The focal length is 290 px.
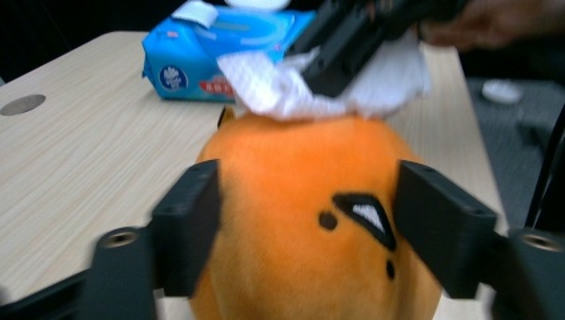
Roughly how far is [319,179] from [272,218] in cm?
2.1

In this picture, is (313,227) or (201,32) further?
(201,32)

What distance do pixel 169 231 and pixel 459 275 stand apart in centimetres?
6.9

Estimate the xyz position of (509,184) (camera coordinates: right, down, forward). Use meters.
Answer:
(0.780, 0.084, 0.985)

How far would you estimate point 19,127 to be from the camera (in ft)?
1.059

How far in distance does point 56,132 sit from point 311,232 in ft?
1.094

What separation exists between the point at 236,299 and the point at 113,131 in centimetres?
28.3

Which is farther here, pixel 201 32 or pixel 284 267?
pixel 201 32

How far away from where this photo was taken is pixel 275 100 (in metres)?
0.114

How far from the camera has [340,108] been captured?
132 mm

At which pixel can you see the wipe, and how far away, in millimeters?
[280, 86], 117 millimeters

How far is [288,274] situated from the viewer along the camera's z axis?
9.3cm

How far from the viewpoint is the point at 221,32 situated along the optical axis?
30.6cm

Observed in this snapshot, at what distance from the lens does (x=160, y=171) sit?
0.254 m

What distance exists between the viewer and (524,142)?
1127 mm

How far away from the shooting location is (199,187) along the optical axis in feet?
0.245

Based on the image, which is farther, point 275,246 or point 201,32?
point 201,32

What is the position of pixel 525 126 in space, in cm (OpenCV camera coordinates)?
(101.1, -14.3, 119.2)
